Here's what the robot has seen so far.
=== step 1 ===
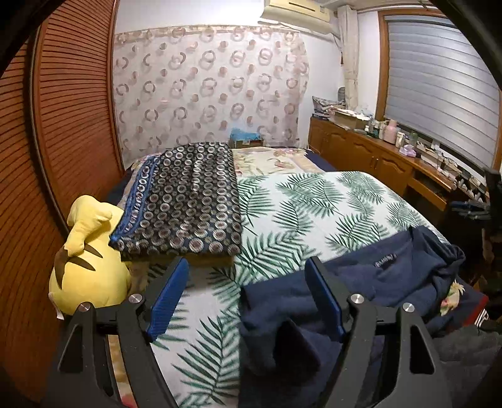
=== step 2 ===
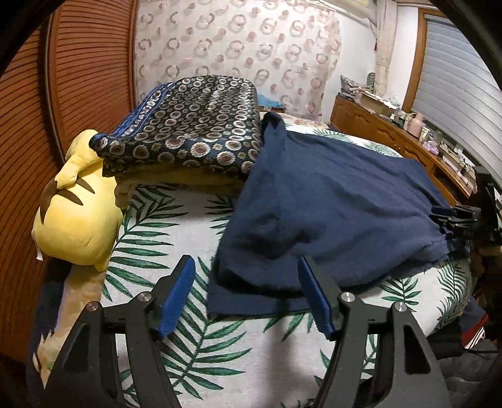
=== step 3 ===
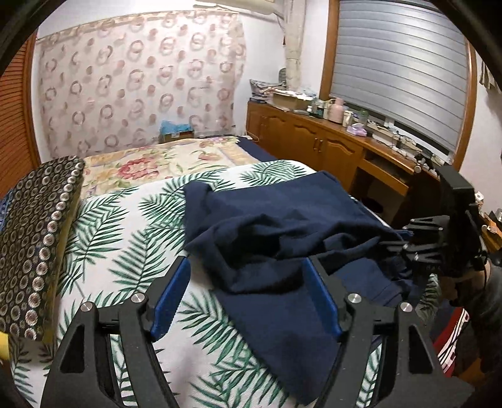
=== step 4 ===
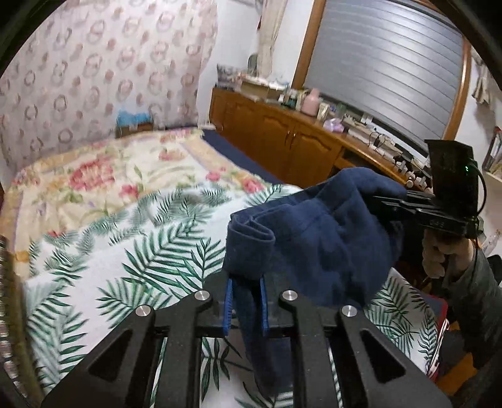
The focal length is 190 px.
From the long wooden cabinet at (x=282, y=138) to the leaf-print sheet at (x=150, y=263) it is 145.3 centimeters.
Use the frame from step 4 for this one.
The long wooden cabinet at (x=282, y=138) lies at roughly 145.3 centimeters from the camera.
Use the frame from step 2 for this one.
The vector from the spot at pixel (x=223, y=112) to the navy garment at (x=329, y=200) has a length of 18.1 centimeters.
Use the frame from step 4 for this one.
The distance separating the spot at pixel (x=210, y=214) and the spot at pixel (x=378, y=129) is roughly 166.8 centimeters.
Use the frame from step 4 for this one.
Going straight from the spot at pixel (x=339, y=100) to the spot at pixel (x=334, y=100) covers 4.6 centimeters.
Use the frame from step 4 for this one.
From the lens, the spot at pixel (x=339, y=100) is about 141.6 centimeters away.
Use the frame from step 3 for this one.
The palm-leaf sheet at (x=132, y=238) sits 24.0 centimeters from the camera.
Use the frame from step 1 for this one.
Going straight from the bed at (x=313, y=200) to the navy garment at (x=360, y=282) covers 24.1 centimeters.
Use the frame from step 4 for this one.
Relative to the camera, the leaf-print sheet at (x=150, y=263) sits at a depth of 21.6 centimeters.
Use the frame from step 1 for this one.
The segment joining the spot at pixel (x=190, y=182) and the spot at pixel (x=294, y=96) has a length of 224.7 centimeters.
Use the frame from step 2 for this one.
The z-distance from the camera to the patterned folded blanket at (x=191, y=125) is 22.2 centimeters.
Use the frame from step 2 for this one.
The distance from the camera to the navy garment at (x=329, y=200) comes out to 19.9 centimeters.
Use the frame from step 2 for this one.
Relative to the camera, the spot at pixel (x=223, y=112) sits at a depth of 24.2 centimeters.
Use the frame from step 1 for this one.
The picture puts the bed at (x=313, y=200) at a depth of 43.1 centimeters.
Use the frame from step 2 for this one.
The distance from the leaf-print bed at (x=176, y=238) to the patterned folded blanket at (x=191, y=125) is 14.5 centimeters.
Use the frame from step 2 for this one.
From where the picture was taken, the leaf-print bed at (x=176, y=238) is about 16.6 centimeters away.
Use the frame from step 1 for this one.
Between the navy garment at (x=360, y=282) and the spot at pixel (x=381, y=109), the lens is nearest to the navy garment at (x=360, y=282).
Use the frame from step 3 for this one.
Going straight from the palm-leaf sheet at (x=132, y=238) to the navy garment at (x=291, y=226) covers 21.6 centimeters.
